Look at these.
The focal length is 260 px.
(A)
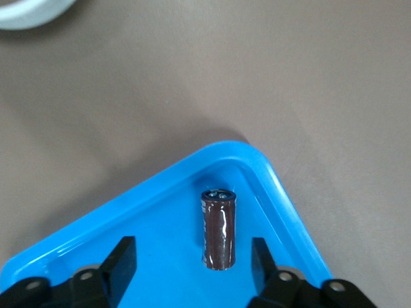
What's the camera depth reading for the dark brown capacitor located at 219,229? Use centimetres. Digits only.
20.9
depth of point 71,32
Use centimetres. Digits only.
21.6
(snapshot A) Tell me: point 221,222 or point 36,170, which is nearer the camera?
point 221,222
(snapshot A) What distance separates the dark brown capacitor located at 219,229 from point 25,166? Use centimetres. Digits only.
18.7
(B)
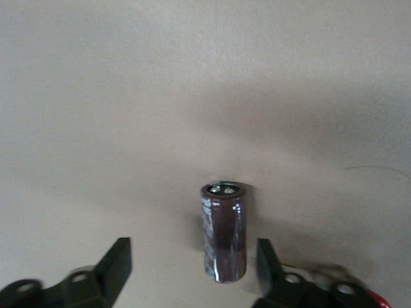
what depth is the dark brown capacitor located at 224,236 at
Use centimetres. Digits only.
15.9
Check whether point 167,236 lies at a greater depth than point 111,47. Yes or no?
yes
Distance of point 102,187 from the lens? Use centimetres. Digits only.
20.9
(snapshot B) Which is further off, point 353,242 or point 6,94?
point 6,94
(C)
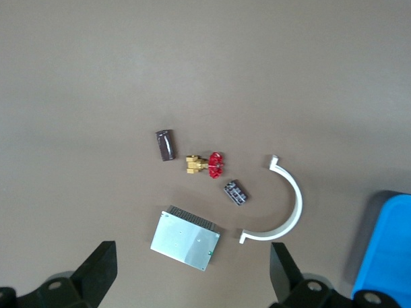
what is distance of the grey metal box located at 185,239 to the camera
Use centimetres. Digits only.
55.1
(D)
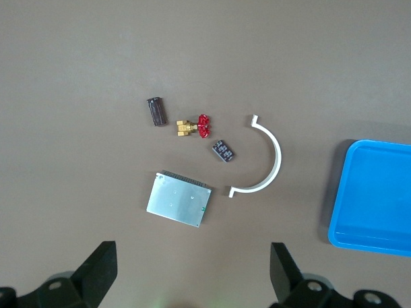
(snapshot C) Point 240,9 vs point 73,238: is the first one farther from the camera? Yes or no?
no
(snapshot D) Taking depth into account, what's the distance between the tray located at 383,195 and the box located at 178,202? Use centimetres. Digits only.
49.1
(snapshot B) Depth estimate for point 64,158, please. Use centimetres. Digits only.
21.0
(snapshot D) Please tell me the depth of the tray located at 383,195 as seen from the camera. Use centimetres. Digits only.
61.6
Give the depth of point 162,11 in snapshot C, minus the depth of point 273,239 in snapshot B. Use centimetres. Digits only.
32.0
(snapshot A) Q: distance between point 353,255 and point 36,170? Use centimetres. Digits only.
30.4
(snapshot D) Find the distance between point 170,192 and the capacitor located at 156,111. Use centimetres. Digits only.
18.5
